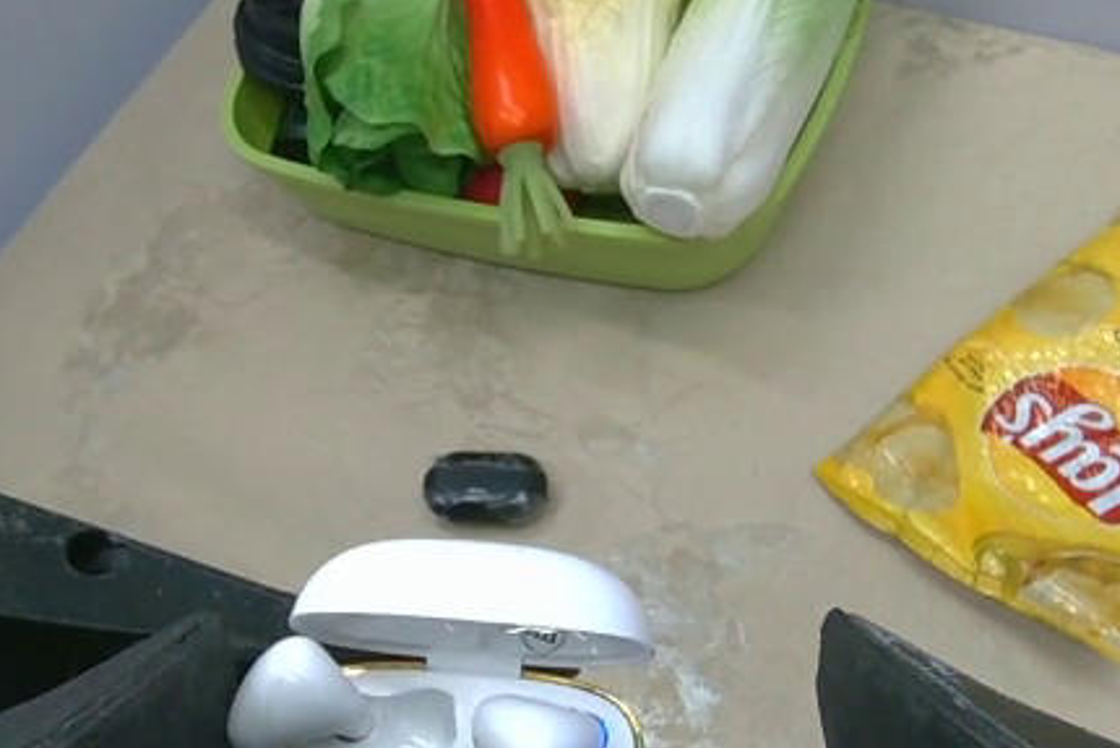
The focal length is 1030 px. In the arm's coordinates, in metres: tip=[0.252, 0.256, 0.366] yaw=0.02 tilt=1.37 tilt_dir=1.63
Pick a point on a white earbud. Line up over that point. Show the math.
White earbud: at (535, 746)
Spot straight below the gripper: (532, 646)
Error right in the picture ≈ 0.001 m
Error up in the picture ≈ -0.015 m
Picture right, in the arm's axes = (cos(yaw), sin(yaw)) = (cos(0.02), sin(0.02)) = (1.000, 0.020)
Picture up, in the arm's axes = (-sin(yaw), cos(yaw)) = (-0.020, 1.000)
Move = error right × picture right + error up × picture up = 0.001 × (1.000, 0.020) + (-0.015) × (-0.020, 1.000) = (0.001, -0.015) m
New position = tip + move = (0.252, 0.256) + (0.001, -0.015) = (0.253, 0.241) m
Length of the move = √(0.001² + (-0.015)²) = 0.015 m
Lined up to begin with (within 0.02 m)? 0.015 < 0.02, so yes
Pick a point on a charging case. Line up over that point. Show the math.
Charging case: at (477, 621)
Spot straight below the gripper: (532, 646)
Error right in the picture ≈ -0.005 m
Error up in the picture ≈ -0.001 m
Picture right, in the arm's axes = (cos(yaw), sin(yaw)) = (cos(0.02), sin(0.02)) = (1.000, 0.020)
Picture up, in the arm's axes = (-sin(yaw), cos(yaw)) = (-0.020, 1.000)
Move = error right × picture right + error up × picture up = -0.005 × (1.000, 0.020) + (-0.001) × (-0.020, 1.000) = (-0.005, -0.001) m
New position = tip + move = (0.252, 0.256) + (-0.005, -0.001) = (0.247, 0.255) m
Length of the move = √((-0.005)² + (-0.001)²) = 0.005 m
Lined up to begin with (within 0.02 m)? 0.005 < 0.02, so yes
